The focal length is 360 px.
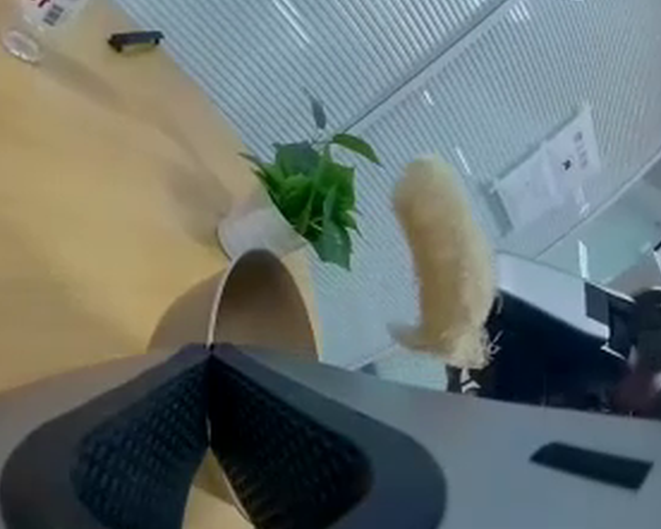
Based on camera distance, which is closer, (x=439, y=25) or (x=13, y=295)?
(x=13, y=295)

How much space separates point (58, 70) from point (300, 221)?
14.33 inches

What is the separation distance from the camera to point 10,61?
0.789 feet

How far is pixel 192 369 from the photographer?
10.3 centimetres

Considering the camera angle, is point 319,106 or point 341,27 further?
point 341,27

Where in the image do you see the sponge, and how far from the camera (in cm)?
(449, 257), 16.0 cm

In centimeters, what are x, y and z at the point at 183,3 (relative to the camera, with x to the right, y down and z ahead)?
(-33.3, -64.7, 69.1)

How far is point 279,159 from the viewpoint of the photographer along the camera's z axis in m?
0.450

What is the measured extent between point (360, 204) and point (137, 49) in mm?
854

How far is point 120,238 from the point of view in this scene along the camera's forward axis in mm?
301

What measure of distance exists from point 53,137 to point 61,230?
0.377 ft

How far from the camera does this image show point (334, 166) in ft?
1.421

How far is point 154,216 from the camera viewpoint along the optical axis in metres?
0.365

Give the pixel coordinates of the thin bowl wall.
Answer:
(264,305)

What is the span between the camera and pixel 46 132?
261 millimetres

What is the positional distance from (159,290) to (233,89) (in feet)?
2.456

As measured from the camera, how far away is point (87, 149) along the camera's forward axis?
30.7 cm

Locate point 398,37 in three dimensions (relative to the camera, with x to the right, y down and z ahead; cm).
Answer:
(22.8, -61.3, 91.7)

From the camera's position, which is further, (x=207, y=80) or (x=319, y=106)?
(x=207, y=80)
